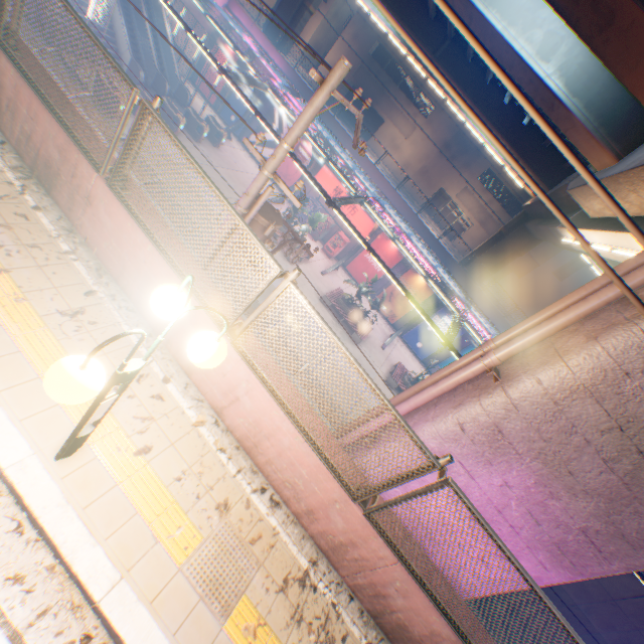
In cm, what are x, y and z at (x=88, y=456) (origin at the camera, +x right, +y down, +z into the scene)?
(-232, 133, 320)

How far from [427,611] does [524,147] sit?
2413 cm

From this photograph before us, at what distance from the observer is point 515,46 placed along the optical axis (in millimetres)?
10445

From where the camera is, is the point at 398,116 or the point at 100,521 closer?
the point at 100,521

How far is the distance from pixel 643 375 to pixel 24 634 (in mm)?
6300

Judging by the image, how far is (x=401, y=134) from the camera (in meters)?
41.6

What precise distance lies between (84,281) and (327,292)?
1913 centimetres

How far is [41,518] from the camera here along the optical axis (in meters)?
2.74

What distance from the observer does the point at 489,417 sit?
14.9ft

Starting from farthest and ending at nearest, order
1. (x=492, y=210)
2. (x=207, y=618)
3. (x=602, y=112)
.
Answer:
(x=492, y=210)
(x=602, y=112)
(x=207, y=618)

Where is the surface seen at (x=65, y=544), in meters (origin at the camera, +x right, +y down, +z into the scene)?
(-2.18, 1.90, 2.74)

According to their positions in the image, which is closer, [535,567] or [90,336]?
[90,336]

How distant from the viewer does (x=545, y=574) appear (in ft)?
15.7

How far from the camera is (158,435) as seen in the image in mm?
3764

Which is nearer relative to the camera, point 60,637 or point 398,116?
point 60,637

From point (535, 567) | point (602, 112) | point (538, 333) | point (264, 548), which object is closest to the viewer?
point (264, 548)

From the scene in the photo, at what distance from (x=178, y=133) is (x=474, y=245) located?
35.4 metres

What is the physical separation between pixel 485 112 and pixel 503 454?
902 inches

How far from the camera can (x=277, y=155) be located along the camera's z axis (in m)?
5.23

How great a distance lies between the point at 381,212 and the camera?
68.5 ft

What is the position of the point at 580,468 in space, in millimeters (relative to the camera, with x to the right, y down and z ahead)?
(3363, 1908, 4195)

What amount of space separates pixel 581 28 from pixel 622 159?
477 cm

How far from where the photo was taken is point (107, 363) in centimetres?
384
